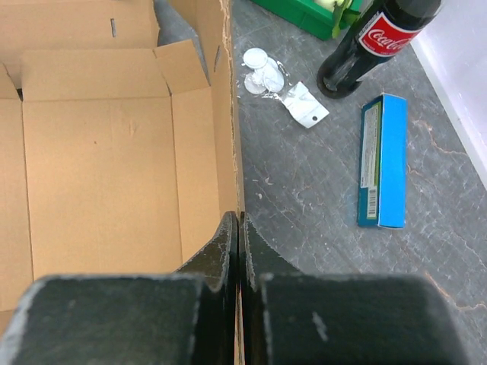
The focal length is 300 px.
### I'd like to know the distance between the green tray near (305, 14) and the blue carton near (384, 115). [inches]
7.4 in or so.

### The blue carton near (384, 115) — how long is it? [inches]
close to 7.3 in

